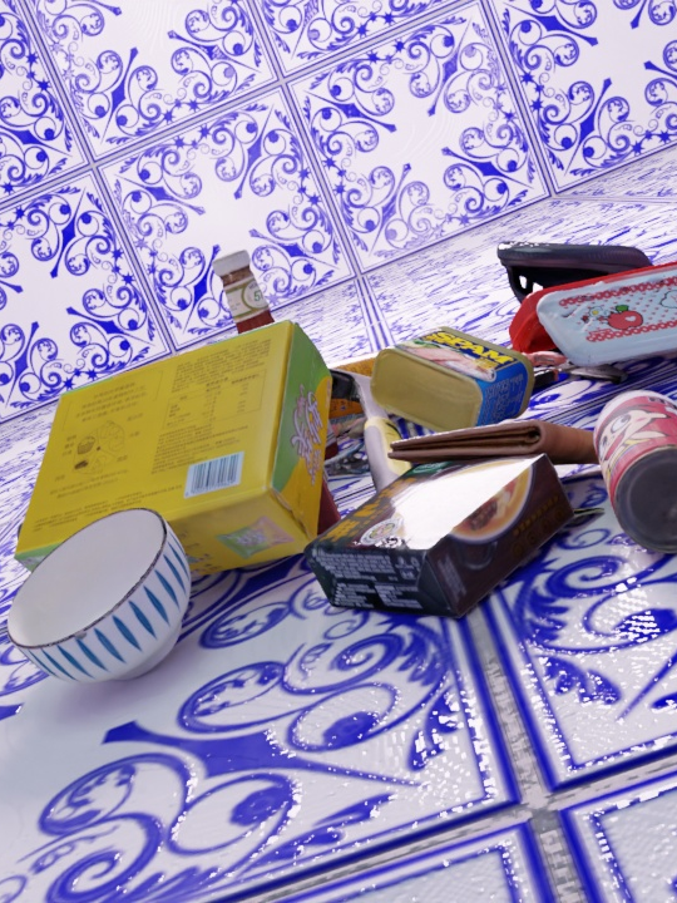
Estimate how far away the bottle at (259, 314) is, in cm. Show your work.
Edge pixels: (229, 253), (326, 459)
Physical span across the view: about 20.2 cm
Span in the image = sqrt((326 - 229)^2 + (459 - 253)^2) = 228 px
Focal length: about 1150 px
Distance from the camera = focal length * physical span / span in the image = 1150 * 20.2 / 228 = 101.9 cm
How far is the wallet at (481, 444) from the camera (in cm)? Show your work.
Edge pixels: (392, 443), (595, 443)
Physical span across the view: about 12.5 cm
Span in the image = 595 - 392 = 203 px
Distance from the camera = focal length * physical span / span in the image = 1150 * 12.5 / 203 = 70.8 cm
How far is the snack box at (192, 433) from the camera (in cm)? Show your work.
Edge pixels: (42, 459), (325, 459)
Physical span across the view: about 20.0 cm
Span in the image = 325 - 42 = 283 px
Distance from the camera = focal length * physical span / span in the image = 1150 * 20.0 / 283 = 81.3 cm
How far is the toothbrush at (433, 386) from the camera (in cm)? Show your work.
Edge pixels: (361, 396), (529, 368)
Physical span across the view: about 15.6 cm
Span in the image = sqrt((529 - 361)^2 + (396 - 368)^2) = 170 px
Distance from the camera = focal length * physical span / span in the image = 1150 * 15.6 / 170 = 105.5 cm
